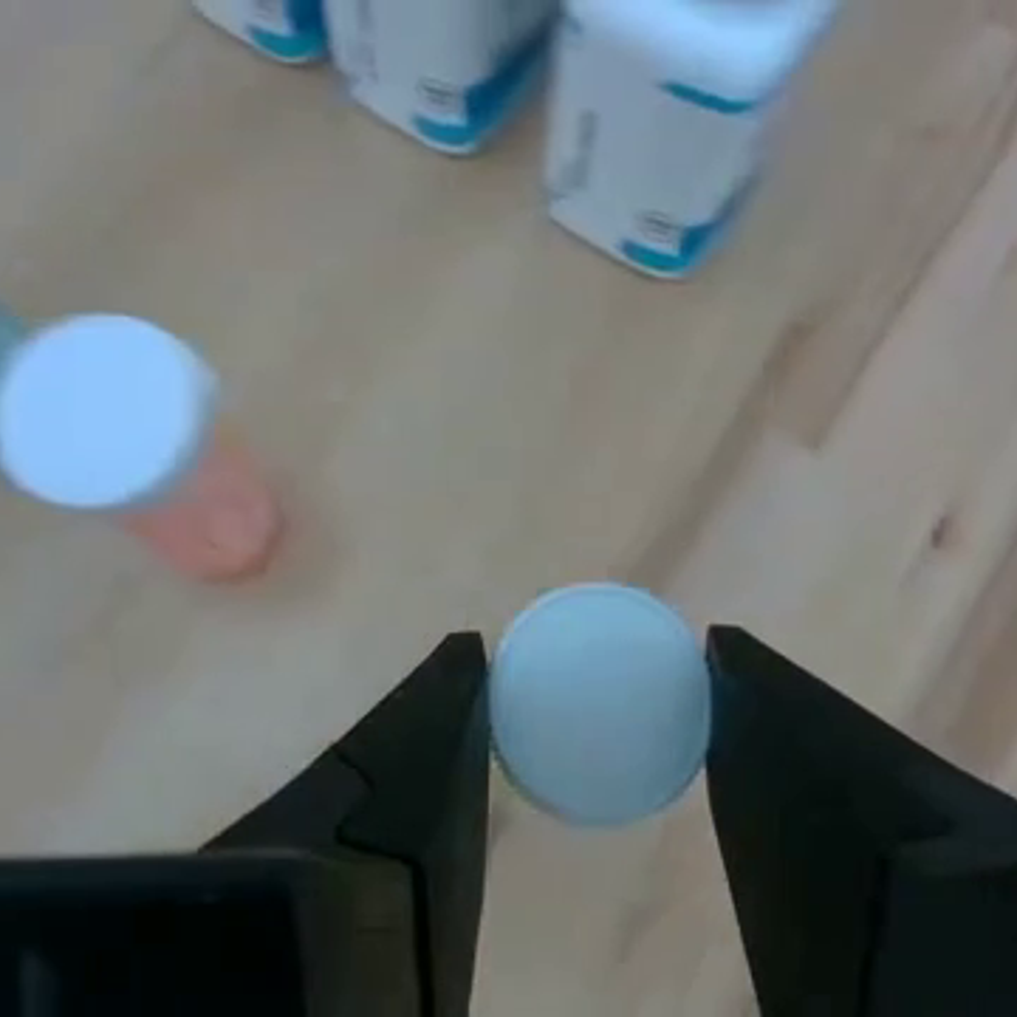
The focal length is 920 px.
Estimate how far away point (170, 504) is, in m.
0.122
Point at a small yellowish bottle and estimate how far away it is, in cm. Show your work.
Pixel: (597, 696)
Opposite edges: (600, 583), (600, 826)
Size in pixels = 826 − 583 = 243 px
Real size ≈ 2.7 cm
Depth = focal length × real size / size in pixels = 920 × 2.7 / 243 = 10.2 cm
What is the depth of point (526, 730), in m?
0.103
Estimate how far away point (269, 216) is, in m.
0.186
